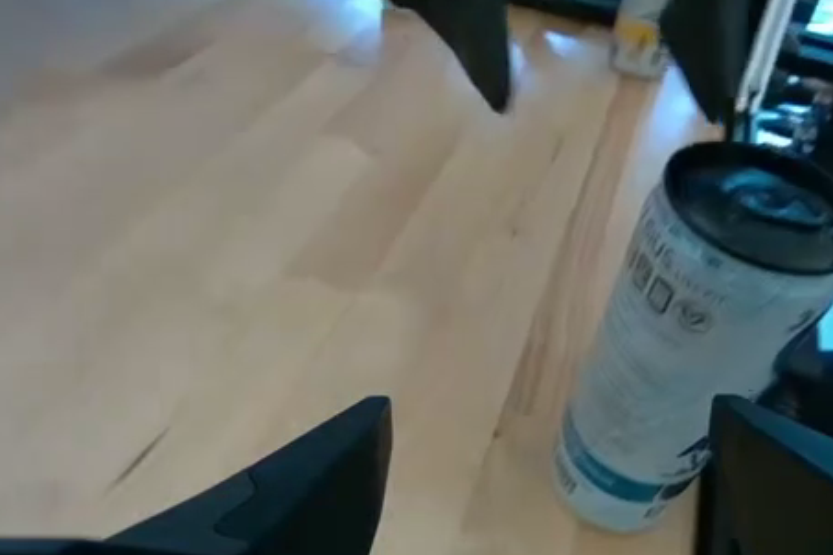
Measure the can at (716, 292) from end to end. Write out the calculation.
Physical size: about 15.9 cm
Endpoints: (588, 521), (793, 157)
Size in the image = sqrt((793 - 588)^2 + (521 - 157)^2) = 418 px
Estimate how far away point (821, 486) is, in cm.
7.4
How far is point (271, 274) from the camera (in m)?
0.331
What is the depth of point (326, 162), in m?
0.404
